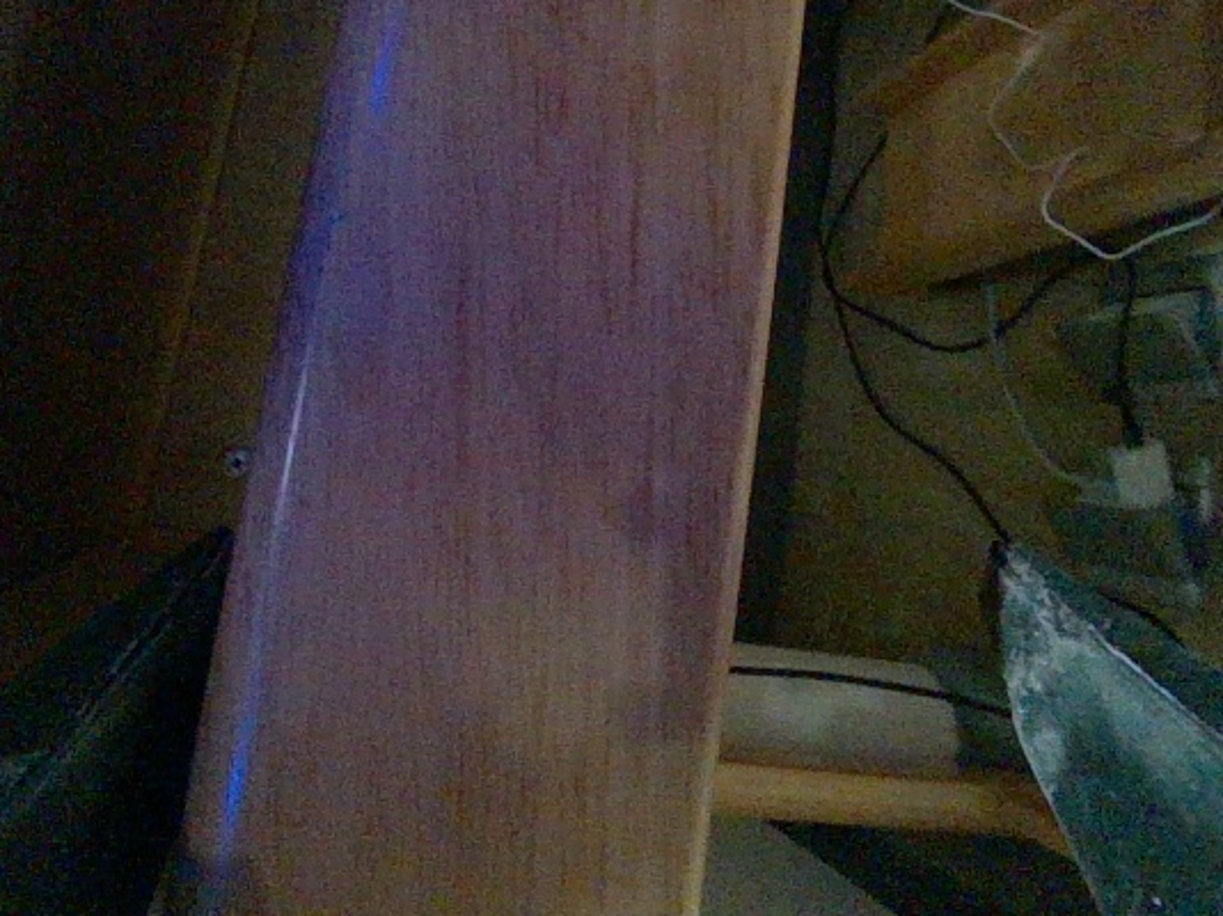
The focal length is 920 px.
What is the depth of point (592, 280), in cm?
8.2
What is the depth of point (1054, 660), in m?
0.09
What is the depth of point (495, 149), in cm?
8.1
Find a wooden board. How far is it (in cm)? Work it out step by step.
Location: (537, 369)
Edge pixels: (280, 335), (759, 397)
Apparent size = √((759 - 280)² + (397 - 335)²) = 483 px
True size ≈ 4.3 cm
Distance = focal length · true size / apparent size = 920 · 4.3 / 483 = 8.2 cm
